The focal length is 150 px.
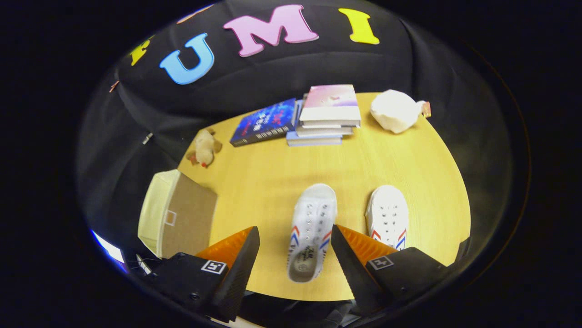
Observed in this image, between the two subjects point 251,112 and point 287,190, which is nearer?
point 287,190

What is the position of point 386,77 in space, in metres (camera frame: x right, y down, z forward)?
(0.466, -0.543, 0.509)

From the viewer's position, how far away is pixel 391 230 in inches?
8.40

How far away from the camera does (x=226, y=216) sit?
1.223ft

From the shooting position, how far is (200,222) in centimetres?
33.1

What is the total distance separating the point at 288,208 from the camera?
34.0cm

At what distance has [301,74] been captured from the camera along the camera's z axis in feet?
1.837

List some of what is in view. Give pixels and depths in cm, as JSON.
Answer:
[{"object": "worktop", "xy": [273, 177], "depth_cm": 40.6}]

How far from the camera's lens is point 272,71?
1.779 ft

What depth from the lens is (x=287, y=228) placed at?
31.2cm

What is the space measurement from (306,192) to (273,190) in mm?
99

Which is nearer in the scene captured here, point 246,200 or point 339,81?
point 246,200

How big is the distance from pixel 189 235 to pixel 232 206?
0.164 metres

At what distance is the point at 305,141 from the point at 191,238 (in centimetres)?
45.4

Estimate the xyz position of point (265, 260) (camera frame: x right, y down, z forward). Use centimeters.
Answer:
(-6.7, 23.5, 27.3)

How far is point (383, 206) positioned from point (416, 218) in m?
0.103

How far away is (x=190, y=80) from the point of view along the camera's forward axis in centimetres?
49.8

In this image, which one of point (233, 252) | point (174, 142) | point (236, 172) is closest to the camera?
point (233, 252)
